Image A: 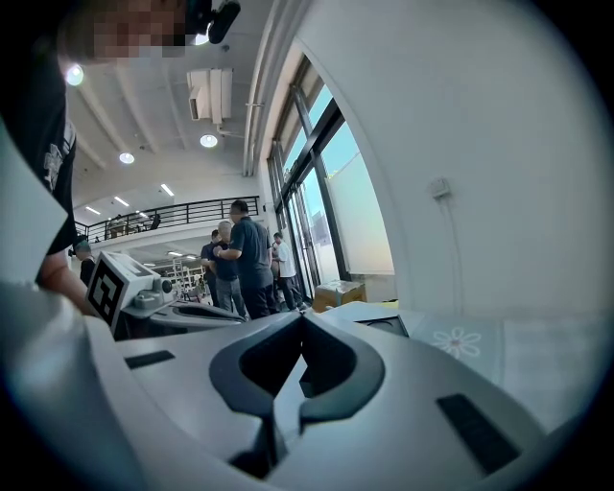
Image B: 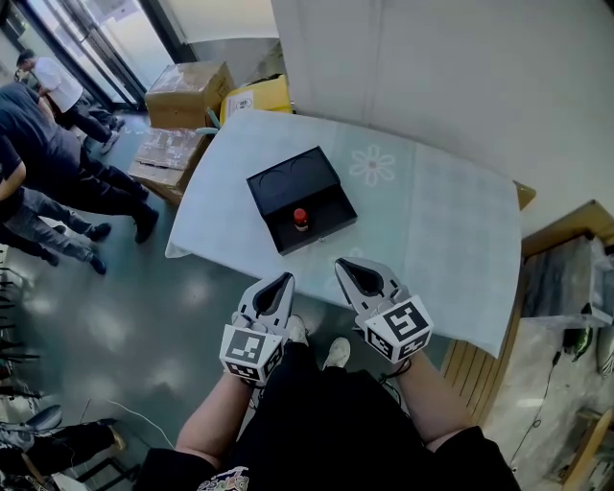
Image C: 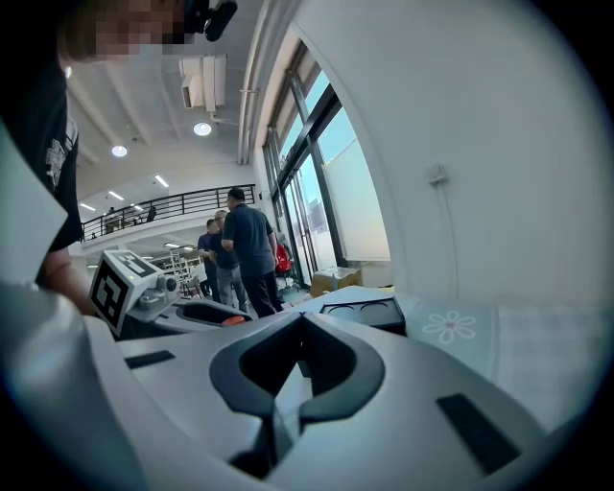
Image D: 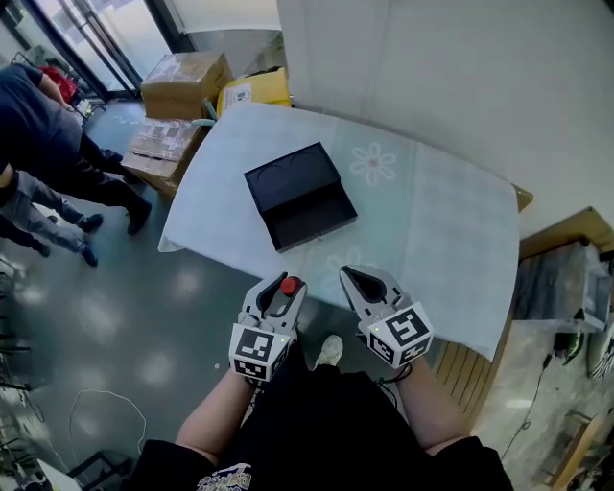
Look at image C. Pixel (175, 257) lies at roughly 4.11 meters from the camera.
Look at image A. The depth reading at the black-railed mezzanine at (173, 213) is 3.89 meters.
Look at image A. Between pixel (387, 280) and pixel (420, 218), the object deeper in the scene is pixel (387, 280).
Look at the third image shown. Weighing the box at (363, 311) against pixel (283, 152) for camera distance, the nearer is the box at (363, 311).
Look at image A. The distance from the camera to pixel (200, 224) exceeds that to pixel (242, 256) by 2.94 meters.
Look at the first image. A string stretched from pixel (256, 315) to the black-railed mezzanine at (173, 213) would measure 5.15 meters.
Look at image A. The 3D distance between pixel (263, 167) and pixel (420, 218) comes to 4.90 meters.
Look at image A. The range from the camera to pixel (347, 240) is 1.74 meters.
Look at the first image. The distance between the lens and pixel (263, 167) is 4.41 meters.
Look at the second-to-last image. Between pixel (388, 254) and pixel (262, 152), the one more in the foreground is pixel (388, 254).
